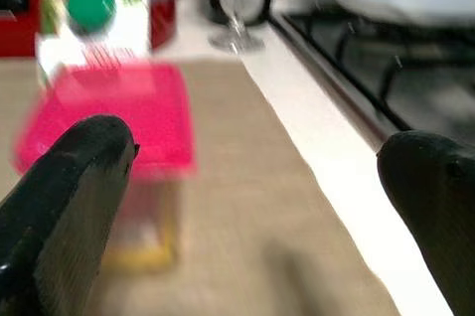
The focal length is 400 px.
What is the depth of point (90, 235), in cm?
7.4
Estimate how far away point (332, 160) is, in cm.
26.8
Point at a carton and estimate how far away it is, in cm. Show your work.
Location: (89, 11)
Edge pixels: (41, 14), (148, 12)
Apparent span = sqrt((148 - 41)^2 + (14 - 12)^2) = 107 px
Real span: about 6.5 cm
Distance = focal length * real span / apparent span = 400 * 6.5 / 107 = 24.3 cm
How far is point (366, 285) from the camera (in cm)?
17.4
